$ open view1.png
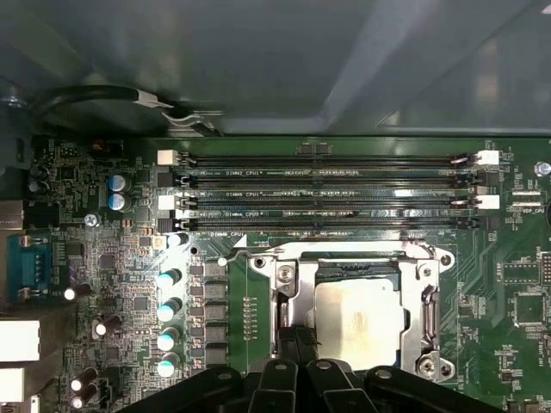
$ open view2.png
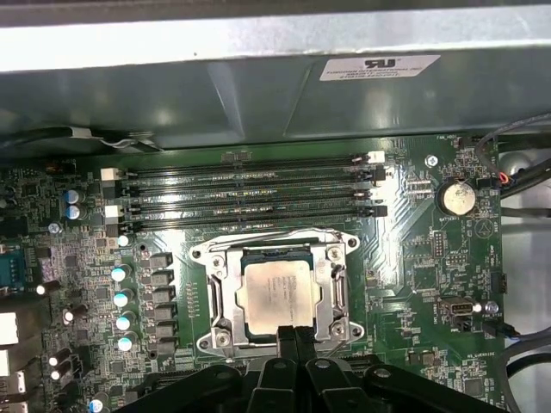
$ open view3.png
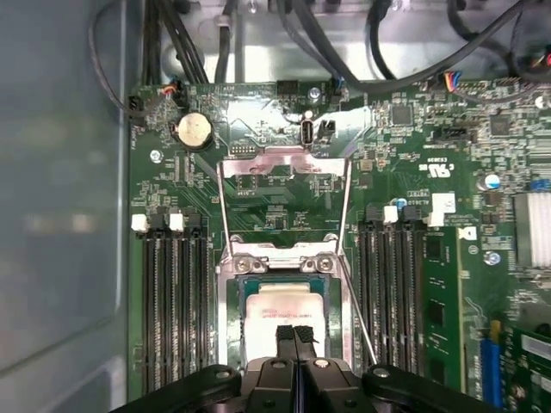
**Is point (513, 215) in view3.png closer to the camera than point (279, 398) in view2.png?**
no

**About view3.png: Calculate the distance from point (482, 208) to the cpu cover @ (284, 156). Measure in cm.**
12

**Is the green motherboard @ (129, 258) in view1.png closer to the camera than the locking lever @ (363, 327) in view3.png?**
yes

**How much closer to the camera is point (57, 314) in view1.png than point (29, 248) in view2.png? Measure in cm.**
5

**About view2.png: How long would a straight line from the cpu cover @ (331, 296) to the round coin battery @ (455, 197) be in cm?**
10

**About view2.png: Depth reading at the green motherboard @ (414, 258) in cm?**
21

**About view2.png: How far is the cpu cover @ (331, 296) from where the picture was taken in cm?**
20

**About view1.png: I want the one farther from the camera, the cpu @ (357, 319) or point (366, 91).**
cpu @ (357, 319)

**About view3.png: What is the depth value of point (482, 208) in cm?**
20

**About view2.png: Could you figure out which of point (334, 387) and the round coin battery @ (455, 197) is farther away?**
round coin battery @ (455, 197)

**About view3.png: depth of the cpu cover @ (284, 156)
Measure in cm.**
20

